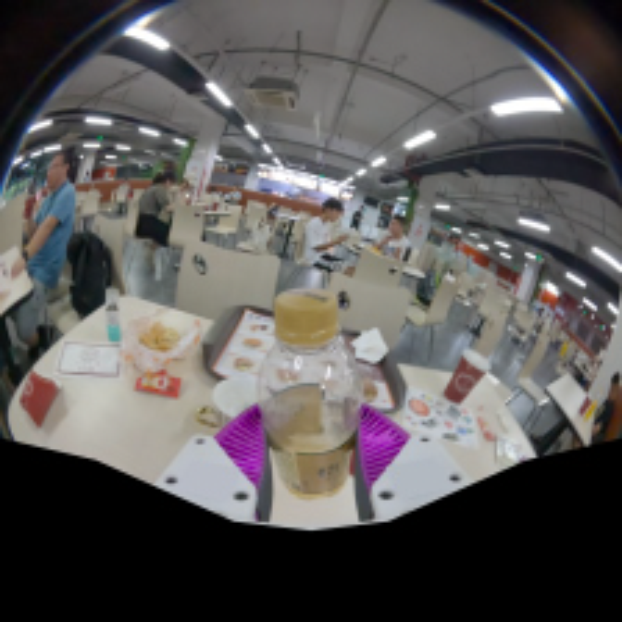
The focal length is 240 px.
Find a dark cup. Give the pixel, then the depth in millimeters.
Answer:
(465, 376), 478 millimeters

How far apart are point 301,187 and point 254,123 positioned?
8.145ft

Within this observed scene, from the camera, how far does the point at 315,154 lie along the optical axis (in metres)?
6.20

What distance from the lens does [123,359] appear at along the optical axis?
0.31 m

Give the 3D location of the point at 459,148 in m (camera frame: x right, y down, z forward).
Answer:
(2.948, -3.230, 3.308)

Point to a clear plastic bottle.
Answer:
[309,398]

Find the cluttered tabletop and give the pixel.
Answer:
(112,417)

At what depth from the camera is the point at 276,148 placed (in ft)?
19.85

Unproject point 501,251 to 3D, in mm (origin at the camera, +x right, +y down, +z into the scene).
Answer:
(6033, -1866, 5790)

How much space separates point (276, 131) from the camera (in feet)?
17.52

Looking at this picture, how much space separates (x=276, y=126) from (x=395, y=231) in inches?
194.69

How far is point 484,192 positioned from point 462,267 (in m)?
2.26

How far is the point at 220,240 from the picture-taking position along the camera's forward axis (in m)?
3.56

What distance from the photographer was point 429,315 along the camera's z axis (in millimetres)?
1797

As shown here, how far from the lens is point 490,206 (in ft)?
15.87

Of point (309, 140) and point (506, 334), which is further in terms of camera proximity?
point (309, 140)

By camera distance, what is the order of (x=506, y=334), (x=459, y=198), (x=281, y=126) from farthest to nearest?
(x=459, y=198) > (x=281, y=126) > (x=506, y=334)

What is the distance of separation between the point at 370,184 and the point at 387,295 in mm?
7091

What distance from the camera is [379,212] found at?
6.68 m

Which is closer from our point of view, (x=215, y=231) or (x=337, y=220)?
(x=337, y=220)
